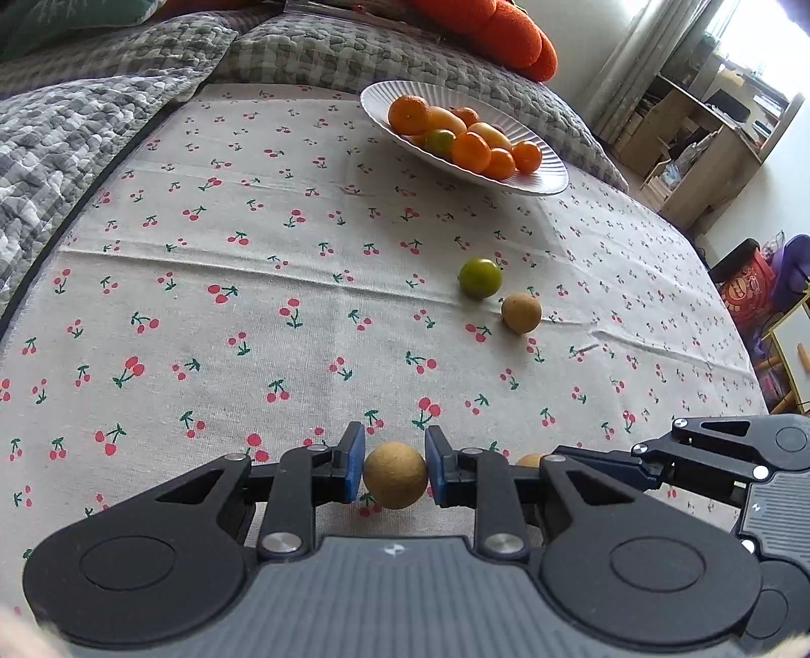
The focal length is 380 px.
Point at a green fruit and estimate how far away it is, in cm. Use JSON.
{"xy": [480, 279], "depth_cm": 23.0}
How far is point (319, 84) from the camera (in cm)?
36.1
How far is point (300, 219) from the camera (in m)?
0.237
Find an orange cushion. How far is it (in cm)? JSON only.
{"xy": [506, 36], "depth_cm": 39.9}
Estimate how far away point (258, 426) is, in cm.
16.0
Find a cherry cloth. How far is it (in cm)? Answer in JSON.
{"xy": [252, 303], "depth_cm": 19.4}
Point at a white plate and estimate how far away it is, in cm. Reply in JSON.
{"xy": [549, 174], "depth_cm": 31.9}
